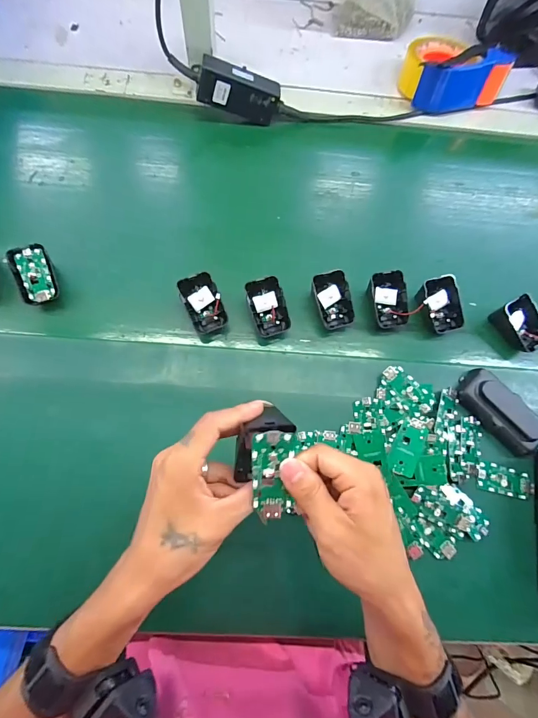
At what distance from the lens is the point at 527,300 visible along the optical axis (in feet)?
1.52

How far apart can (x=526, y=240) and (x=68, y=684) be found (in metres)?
0.72

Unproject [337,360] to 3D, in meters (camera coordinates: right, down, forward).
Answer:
(0.084, 0.002, 0.448)

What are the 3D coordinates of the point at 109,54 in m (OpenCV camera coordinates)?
(-0.267, -0.511, 0.610)

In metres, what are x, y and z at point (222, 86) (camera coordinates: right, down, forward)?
(-0.066, -0.383, 0.511)

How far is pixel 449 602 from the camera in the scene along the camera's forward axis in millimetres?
382

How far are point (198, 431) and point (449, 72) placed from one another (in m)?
0.66

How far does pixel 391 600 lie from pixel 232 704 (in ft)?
0.64

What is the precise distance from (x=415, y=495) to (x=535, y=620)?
0.578 feet

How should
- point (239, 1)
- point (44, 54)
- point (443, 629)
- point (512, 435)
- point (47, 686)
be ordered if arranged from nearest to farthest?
1. point (47, 686)
2. point (443, 629)
3. point (512, 435)
4. point (44, 54)
5. point (239, 1)

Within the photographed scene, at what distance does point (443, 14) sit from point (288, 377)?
76.8 centimetres

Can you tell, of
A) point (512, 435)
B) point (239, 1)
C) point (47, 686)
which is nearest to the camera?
point (47, 686)

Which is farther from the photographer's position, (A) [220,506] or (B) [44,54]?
(B) [44,54]

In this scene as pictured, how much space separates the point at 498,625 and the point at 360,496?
28.3cm

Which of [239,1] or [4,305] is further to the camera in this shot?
[239,1]

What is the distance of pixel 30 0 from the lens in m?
0.64

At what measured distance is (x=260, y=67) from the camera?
2.026 ft

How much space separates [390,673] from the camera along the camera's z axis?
0.900 feet

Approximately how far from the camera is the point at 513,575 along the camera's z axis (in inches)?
15.66

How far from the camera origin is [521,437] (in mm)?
418

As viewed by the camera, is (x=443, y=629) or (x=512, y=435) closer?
(x=443, y=629)

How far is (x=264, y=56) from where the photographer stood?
62.6 cm

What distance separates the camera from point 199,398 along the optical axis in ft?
1.39
